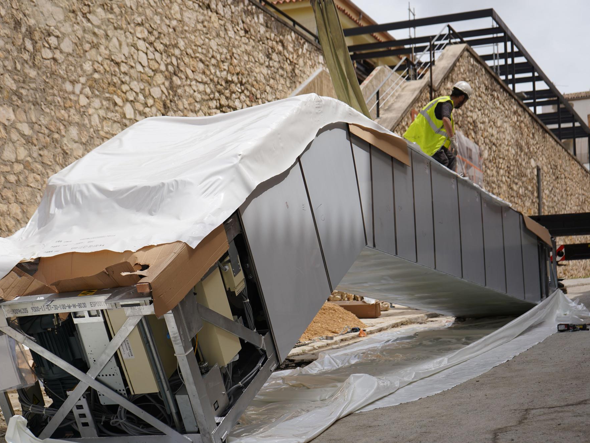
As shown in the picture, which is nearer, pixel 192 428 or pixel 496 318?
pixel 192 428

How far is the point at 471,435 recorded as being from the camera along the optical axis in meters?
3.44

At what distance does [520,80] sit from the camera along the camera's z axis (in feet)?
82.2

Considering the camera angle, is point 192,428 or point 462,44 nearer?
point 192,428

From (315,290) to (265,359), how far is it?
779 millimetres

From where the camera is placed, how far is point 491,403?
4.23 m

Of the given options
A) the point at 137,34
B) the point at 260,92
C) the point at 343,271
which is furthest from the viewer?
the point at 260,92

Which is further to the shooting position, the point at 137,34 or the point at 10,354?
the point at 137,34

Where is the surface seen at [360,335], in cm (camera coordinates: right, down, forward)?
(98, 171, 935)

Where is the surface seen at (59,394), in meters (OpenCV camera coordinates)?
(-1.56, 1.15, 4.10)

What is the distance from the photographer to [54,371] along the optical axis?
4001mm

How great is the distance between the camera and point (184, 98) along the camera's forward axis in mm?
9944

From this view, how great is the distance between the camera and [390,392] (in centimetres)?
505

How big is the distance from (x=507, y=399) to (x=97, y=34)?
7.07m

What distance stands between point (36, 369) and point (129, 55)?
19.8 ft

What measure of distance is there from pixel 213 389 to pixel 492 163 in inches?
679

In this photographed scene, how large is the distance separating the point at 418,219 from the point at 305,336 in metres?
3.43

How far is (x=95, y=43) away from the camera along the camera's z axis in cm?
845

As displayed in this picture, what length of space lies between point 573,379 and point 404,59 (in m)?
12.8

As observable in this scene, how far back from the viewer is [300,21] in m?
20.6

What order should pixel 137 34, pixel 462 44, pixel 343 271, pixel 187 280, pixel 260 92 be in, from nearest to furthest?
1. pixel 187 280
2. pixel 343 271
3. pixel 137 34
4. pixel 260 92
5. pixel 462 44

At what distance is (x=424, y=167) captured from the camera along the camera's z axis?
6713 mm

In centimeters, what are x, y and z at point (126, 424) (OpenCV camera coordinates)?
(-104, 125, 381)
